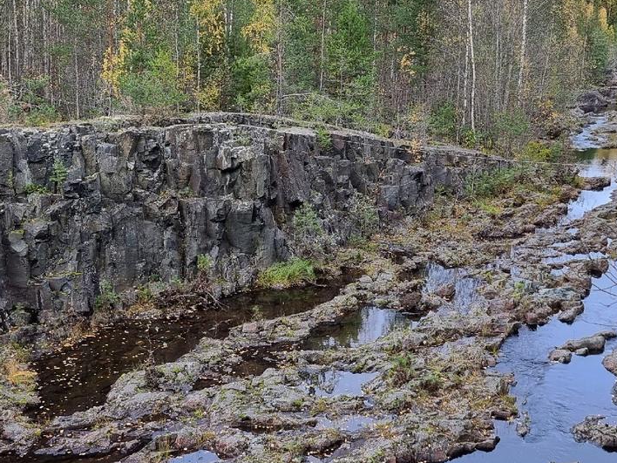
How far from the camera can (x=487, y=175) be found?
46.7 meters

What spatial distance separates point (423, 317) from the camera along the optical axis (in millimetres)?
26202

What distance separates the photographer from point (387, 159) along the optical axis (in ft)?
136

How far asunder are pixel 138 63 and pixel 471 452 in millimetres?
26276

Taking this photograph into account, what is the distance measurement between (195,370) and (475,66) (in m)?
37.5

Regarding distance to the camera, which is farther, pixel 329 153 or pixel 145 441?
pixel 329 153

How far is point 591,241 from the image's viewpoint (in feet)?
109

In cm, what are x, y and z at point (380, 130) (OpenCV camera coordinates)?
(467, -666, 4594)

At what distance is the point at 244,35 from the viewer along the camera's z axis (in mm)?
45533

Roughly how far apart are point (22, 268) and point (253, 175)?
11.6 metres

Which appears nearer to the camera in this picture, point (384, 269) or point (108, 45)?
point (384, 269)

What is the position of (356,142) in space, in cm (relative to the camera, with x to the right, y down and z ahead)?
(273, -511, 4002)

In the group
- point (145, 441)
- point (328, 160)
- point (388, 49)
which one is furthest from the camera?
point (388, 49)

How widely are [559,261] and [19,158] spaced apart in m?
24.1

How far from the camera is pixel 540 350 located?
23.2 meters

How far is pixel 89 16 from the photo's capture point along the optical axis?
3940 centimetres

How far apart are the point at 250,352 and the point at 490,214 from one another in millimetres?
23660

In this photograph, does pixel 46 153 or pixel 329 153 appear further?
pixel 329 153

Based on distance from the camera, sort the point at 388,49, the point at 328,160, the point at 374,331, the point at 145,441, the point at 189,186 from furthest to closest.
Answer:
the point at 388,49
the point at 328,160
the point at 189,186
the point at 374,331
the point at 145,441

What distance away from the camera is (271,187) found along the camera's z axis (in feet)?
108

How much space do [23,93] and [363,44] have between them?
2106 cm

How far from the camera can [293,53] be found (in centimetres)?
4414

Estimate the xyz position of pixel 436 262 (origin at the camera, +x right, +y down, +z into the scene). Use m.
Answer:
(6.15, 1.49, 33.97)
